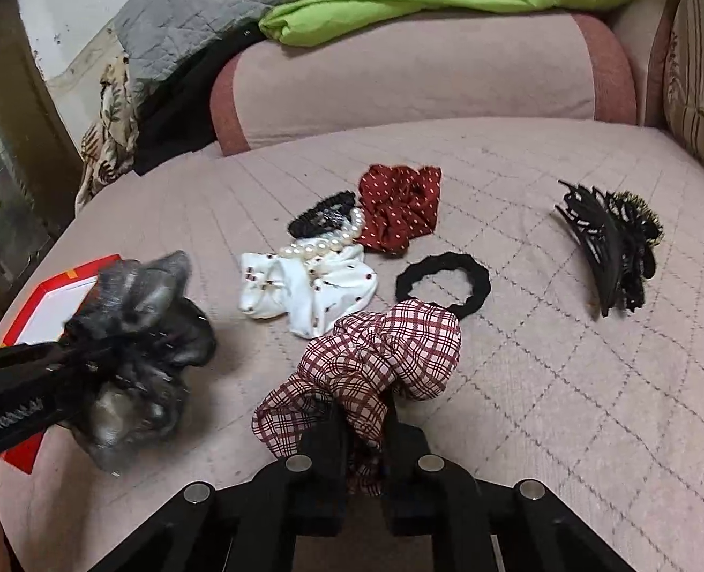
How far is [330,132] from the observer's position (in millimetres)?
485

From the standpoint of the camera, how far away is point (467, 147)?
330 millimetres

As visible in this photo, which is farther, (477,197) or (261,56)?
(261,56)

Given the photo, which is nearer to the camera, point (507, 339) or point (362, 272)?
point (507, 339)

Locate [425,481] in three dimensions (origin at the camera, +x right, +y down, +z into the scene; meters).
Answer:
(0.017, 0.045, 0.066)

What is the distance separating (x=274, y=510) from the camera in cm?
5.4

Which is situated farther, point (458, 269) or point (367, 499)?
point (458, 269)

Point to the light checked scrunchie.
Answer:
(380, 355)

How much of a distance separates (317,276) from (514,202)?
0.548 ft

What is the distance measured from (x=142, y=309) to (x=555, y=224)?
261mm

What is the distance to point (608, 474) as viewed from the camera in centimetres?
9.0

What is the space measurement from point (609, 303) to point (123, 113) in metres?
1.012

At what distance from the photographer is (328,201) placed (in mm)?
263

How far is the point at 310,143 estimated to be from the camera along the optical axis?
1.511 ft

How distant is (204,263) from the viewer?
0.289 metres

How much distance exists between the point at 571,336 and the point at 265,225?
270mm

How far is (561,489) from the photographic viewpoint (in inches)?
3.74

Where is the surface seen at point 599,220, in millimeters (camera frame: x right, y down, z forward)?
(151, -44, 157)
